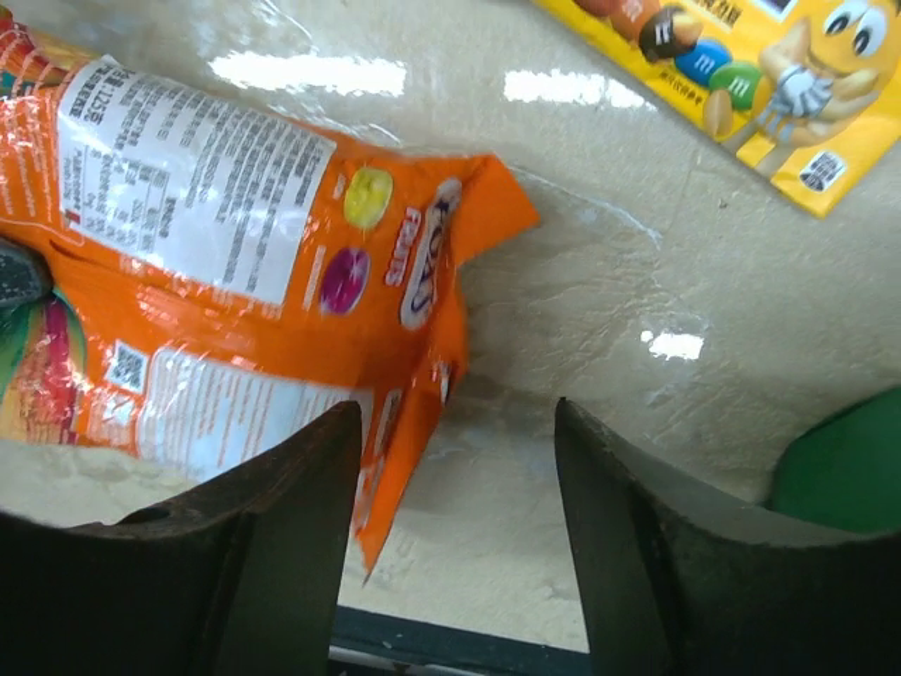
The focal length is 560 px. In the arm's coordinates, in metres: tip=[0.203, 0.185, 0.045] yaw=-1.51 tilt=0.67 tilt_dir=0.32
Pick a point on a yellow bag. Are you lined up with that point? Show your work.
Yellow bag: pixel (731, 71)
Spot straight below the gripper: (480, 375)
Error right in the picture: about 0.065 m
Error up in the picture: about 0.086 m
Picture right, in the arm's axes = (cos(yaw), sin(yaw)) = (cos(-1.51), sin(-1.51)) = (0.061, -0.998)
Picture up, in the arm's axes = (-sin(yaw), cos(yaw)) = (0.998, 0.061)
Move = error right * picture right + error up * picture up = 0.065 * (0.061, -0.998) + 0.086 * (0.998, 0.061) = (0.090, -0.060) m
Goal = tip + move = (0.203, 0.185) + (0.090, -0.060) = (0.293, 0.125) m
Length of the move = sqrt(0.090^2 + (-0.060)^2) = 0.108 m
Lined up (within 0.02 m)? 0.108 >= 0.02, so no
